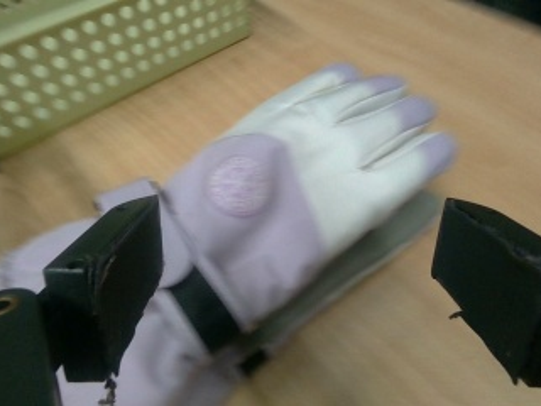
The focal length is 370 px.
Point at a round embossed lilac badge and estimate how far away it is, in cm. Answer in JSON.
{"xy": [239, 181], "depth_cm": 16.7}
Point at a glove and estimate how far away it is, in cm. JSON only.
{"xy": [318, 164], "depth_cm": 18.0}
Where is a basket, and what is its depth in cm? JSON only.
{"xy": [21, 63], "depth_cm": 24.7}
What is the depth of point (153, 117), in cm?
30.7
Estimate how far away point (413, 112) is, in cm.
20.7
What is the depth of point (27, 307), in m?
0.061
